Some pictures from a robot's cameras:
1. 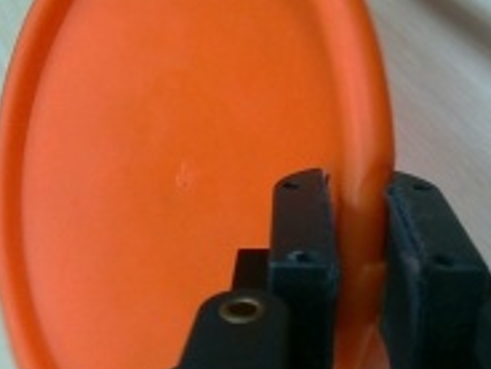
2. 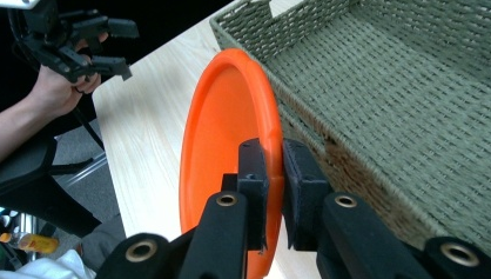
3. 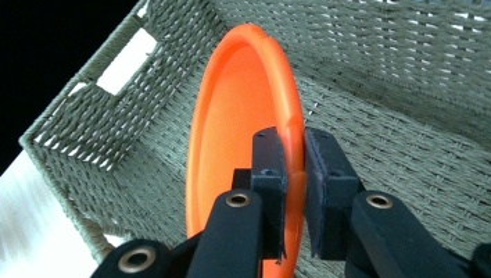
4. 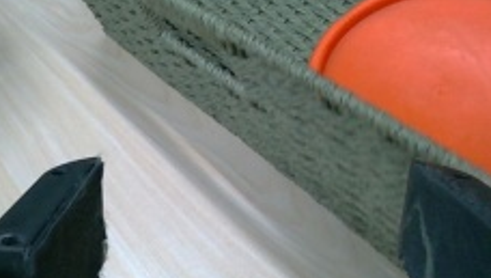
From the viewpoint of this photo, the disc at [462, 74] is 0.270 metres away.
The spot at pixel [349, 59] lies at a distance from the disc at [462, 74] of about 0.063 metres.
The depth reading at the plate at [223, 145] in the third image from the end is 0.213 metres.
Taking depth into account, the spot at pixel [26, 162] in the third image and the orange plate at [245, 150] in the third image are 0.476 metres apart.
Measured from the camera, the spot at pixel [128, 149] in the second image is 0.429 metres away.
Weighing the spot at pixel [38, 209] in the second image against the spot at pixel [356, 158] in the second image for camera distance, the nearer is the spot at pixel [356, 158] in the second image.
